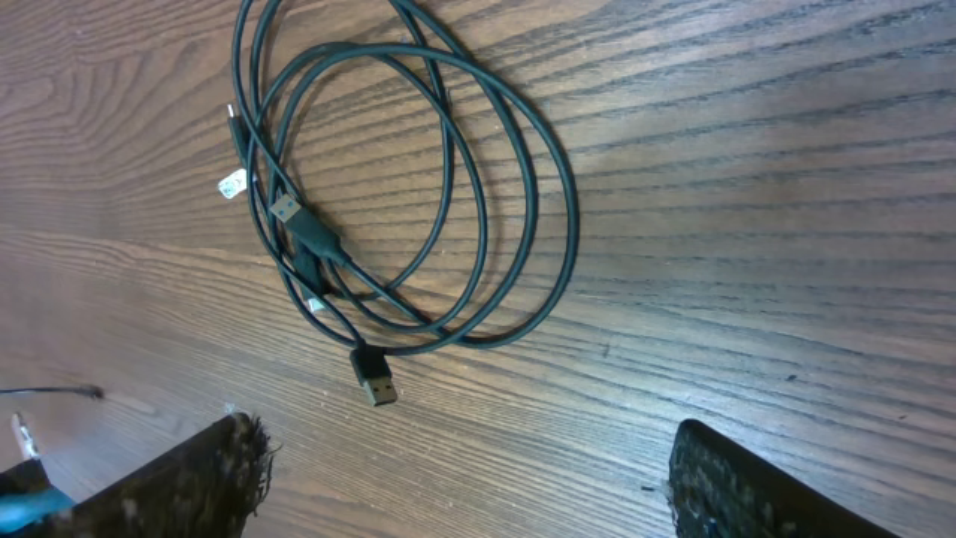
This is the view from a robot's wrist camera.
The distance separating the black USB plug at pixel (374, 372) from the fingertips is 5.9 in.
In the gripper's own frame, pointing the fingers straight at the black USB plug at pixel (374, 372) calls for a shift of 1.9 in left and 2.9 in down.
